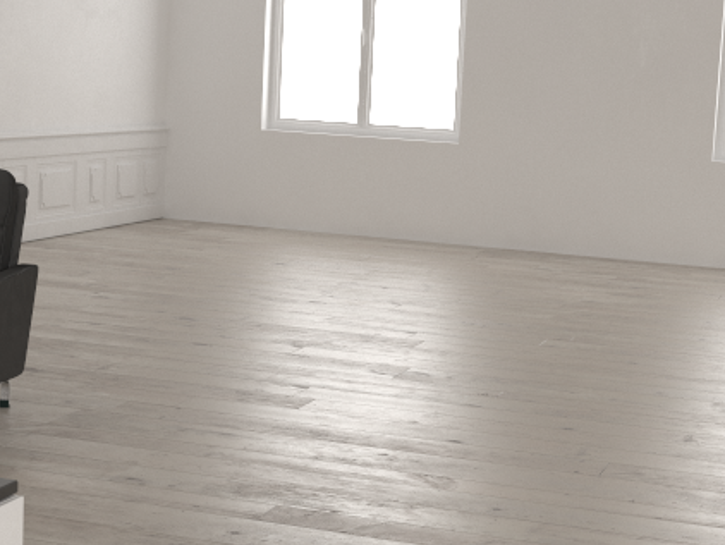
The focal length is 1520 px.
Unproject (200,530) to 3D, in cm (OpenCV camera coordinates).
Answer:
(-50, 79, 472)

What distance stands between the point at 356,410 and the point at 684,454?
1.39m

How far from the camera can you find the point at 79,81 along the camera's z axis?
38.7 feet

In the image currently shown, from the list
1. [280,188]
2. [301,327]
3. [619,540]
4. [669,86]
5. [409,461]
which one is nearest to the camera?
[619,540]

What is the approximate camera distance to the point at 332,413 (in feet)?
20.8

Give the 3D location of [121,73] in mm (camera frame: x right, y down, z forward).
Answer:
(-1949, -1614, 12392)

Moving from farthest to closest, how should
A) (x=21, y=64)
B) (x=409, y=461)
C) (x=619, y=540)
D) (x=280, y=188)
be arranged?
(x=280, y=188)
(x=21, y=64)
(x=409, y=461)
(x=619, y=540)

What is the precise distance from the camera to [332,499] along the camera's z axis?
201 inches

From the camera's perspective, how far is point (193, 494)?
5092 millimetres

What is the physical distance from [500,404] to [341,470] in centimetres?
135

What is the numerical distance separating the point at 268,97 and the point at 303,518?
846 cm

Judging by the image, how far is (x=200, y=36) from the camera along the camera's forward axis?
13.0 metres

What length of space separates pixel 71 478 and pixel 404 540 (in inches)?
48.9

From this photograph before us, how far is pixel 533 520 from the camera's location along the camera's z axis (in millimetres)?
4958

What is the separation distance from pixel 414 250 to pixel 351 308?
9.83 ft

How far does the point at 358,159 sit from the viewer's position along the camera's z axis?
41.5 feet

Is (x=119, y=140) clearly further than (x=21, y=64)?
Yes

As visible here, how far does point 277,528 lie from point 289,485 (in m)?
0.48

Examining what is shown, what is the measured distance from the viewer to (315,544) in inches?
182

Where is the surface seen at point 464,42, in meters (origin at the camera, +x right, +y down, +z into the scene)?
(0.83, -1.86, 12.24)

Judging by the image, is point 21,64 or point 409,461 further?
point 21,64

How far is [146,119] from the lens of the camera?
1288cm

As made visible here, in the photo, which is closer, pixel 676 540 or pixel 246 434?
pixel 676 540
